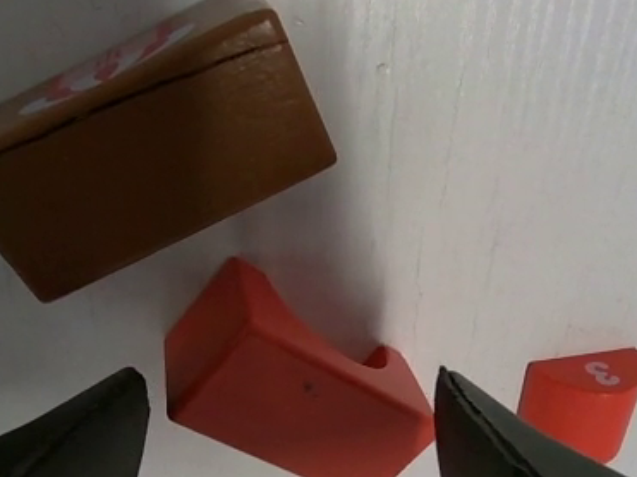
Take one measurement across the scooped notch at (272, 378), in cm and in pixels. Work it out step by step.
Actual size ≈ 6.3 cm
Edge pixels: (177, 321), (411, 462)
Size in pixels = √((411 - 177)² + (462 - 321)²) = 273 px
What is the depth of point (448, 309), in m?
0.181
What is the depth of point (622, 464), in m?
0.237
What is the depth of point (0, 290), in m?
0.150
